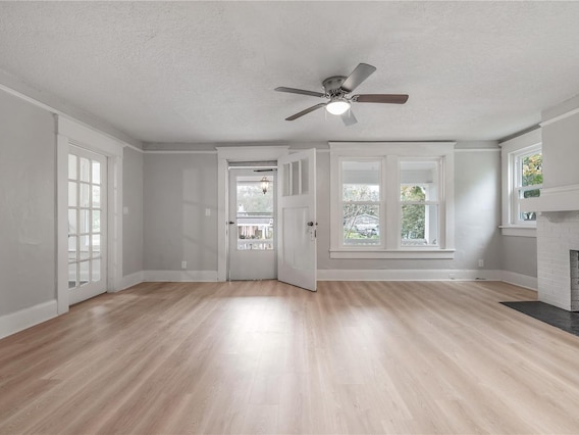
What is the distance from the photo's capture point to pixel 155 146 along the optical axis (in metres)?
4.97

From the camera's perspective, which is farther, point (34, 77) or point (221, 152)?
point (221, 152)

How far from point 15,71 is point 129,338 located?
8.31 ft

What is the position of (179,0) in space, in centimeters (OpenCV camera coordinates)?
(-65, -129, 174)

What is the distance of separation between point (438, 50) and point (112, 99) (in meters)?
3.22

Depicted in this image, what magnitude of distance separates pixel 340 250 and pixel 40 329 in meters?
3.93

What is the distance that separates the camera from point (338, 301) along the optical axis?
3.70 meters

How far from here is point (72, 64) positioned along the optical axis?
2444 millimetres

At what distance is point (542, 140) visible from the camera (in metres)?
3.66

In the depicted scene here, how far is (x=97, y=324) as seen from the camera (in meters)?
2.86

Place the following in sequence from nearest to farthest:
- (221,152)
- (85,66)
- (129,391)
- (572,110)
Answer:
(129,391) → (85,66) → (572,110) → (221,152)

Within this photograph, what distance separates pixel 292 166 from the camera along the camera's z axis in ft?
15.3

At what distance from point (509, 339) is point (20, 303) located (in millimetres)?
4383

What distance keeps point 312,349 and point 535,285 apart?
3906 mm

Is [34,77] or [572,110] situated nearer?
[34,77]

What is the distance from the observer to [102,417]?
151 centimetres

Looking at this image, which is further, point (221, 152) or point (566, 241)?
point (221, 152)

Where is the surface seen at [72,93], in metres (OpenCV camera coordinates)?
(-2.24, -1.28, 3.01)

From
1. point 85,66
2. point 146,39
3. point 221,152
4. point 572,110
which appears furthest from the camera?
point 221,152

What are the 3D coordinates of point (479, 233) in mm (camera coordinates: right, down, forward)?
(3206, 267, 4972)

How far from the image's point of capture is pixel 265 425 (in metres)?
1.45

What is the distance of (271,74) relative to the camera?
261 cm

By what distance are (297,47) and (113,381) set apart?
262 cm
